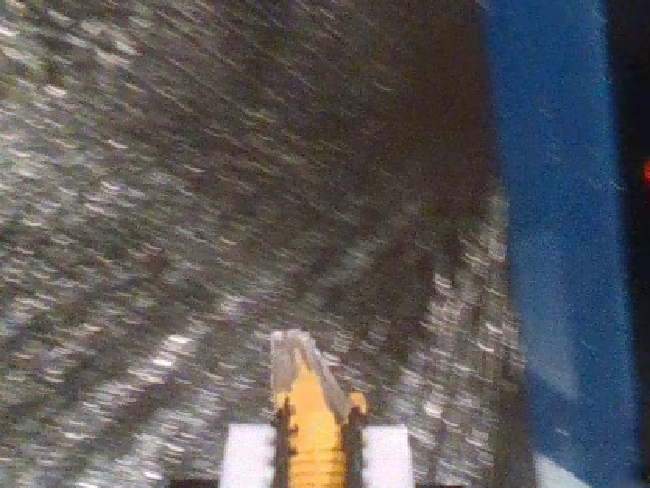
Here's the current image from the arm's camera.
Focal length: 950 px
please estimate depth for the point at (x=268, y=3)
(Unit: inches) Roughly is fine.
About 10in from the camera.

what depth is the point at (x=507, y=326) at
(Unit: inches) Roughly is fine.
I'd say 12in.

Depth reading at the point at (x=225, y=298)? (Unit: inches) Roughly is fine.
Close to 10in.

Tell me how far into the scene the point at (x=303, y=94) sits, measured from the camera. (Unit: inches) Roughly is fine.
Its depth is about 11in.

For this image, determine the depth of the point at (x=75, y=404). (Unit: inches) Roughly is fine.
Approximately 10in.

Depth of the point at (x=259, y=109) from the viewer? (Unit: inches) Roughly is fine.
Roughly 10in.

